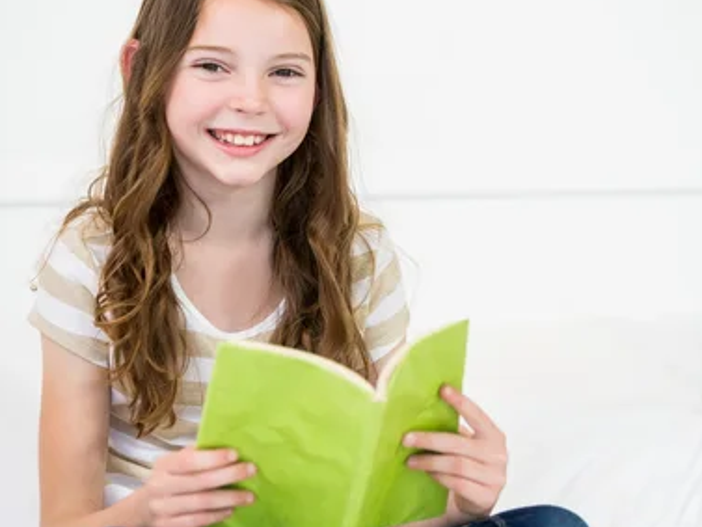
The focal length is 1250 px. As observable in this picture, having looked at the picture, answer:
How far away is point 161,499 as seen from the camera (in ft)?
3.53

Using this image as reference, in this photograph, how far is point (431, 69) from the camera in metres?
2.17

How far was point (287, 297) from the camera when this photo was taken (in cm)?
145

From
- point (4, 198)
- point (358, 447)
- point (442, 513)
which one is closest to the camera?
point (358, 447)

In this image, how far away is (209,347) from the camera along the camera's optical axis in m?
1.38

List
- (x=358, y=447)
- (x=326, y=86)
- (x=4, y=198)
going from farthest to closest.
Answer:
(x=4, y=198) → (x=326, y=86) → (x=358, y=447)

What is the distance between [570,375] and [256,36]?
970 mm

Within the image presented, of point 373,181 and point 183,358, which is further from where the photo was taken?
point 373,181

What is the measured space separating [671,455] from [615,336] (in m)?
0.40

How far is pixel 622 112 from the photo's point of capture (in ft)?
7.14

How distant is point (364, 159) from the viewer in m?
2.10

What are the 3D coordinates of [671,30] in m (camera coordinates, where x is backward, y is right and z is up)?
(-2.19, 0.57, 0.41)

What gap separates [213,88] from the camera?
52.5 inches

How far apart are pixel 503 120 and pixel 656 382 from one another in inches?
20.5

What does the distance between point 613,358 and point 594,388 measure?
62 millimetres

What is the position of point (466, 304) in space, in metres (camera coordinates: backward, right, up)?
(-2.12, 0.20, -0.07)

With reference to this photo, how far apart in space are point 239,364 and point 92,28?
51.2 inches

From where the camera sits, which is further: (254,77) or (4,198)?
(4,198)

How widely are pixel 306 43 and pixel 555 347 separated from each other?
89 cm

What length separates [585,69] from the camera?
2177mm

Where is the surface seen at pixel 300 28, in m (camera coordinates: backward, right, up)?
(-1.37, -0.05, 0.26)

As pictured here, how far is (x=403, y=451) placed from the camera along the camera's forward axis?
1.11 m

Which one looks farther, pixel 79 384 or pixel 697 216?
pixel 697 216
